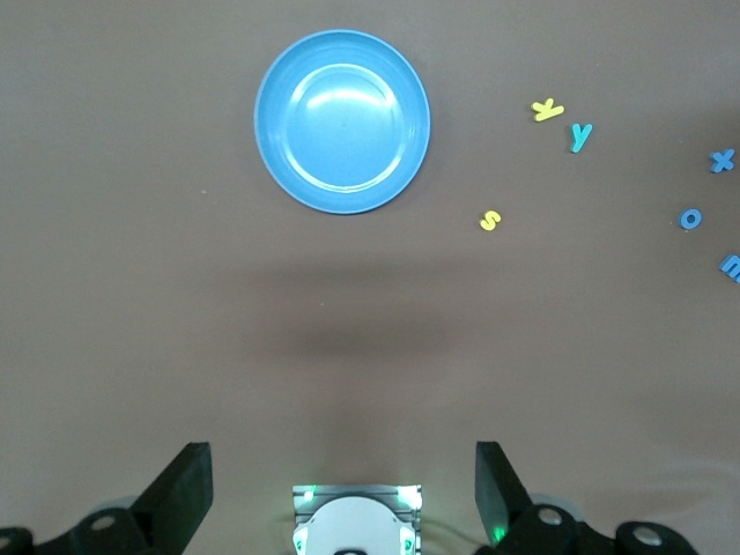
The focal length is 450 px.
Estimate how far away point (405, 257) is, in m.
0.571
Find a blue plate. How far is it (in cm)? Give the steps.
Position in the image: (342, 126)
Endpoints: (342, 30), (342, 213)
Size in the image = 213 - 30 = 183 px
Physical size: about 19.7 cm
Depth = focal length * physical size / size in the image = 450 * 19.7 / 183 = 48.4 cm
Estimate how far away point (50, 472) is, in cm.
65.9
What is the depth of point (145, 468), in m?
0.659
